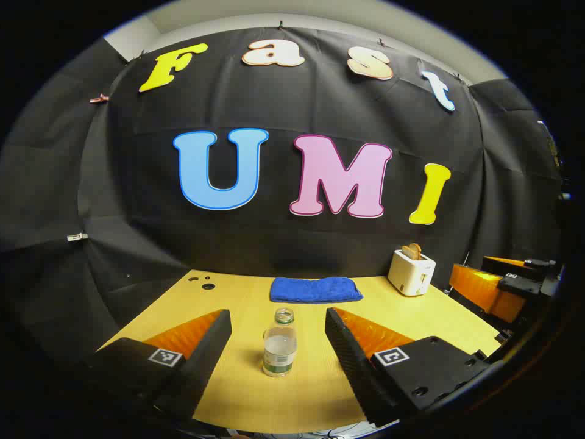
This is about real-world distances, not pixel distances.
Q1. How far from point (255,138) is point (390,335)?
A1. Roughly 64.5 cm in a straight line.

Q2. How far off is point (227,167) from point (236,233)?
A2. Approximately 26.2 cm.

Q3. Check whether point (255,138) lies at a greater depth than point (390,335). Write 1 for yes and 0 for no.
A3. 1

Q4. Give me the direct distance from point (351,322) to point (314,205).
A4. They're about 55.2 cm apart.

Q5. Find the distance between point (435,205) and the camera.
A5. Roughly 65.0 cm.

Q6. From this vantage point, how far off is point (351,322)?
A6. I'd say 12.1 cm.

